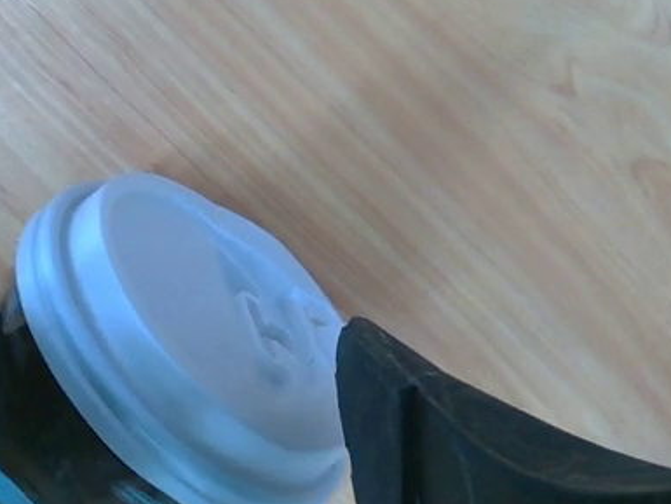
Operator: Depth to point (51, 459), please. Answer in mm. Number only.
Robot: 132
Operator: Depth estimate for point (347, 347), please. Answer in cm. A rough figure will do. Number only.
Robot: 13
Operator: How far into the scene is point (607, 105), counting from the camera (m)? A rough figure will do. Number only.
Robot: 0.21
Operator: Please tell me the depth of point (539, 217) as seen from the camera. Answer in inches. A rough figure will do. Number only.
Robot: 9
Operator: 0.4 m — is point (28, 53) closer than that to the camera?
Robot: yep
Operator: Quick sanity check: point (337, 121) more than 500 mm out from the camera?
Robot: nope
